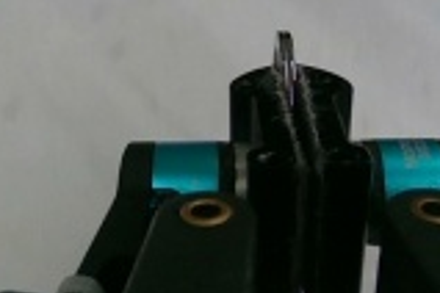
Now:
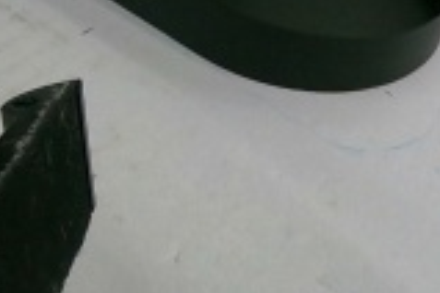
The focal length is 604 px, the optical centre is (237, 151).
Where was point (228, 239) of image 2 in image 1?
hidden
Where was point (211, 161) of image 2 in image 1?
[268, 31]
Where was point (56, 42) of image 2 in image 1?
out of view
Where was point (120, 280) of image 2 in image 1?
hidden
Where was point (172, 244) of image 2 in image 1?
hidden
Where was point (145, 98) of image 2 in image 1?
out of view
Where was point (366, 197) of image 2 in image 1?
out of view
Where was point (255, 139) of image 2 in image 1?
[326, 1]
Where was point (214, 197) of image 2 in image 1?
hidden
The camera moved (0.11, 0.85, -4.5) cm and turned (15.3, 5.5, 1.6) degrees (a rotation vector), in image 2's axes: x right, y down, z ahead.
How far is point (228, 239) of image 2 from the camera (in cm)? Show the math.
Same point in image 1: hidden, so can't triangulate
Depth by eye: about 20.0 cm
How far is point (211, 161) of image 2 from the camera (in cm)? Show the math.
Same point in image 1: (268, 31)
Lens distortion: small
Corrected for the turn = (268, 31) rotated by (-15.3, -5.5, -1.6) degrees = (209, 194)
Disparity in y = 194 - 161 = 33 px
Pixels from centre = 194 - 151 = 43 px
Depth = (focal length * move down - pixels from centre * move ahead) / disparity = (604 * 0.85 - 43 * (-4.5)) / 33 = (513.4 - (-193.5)) / 33 = 706.9 / 33 = 21.4 cm
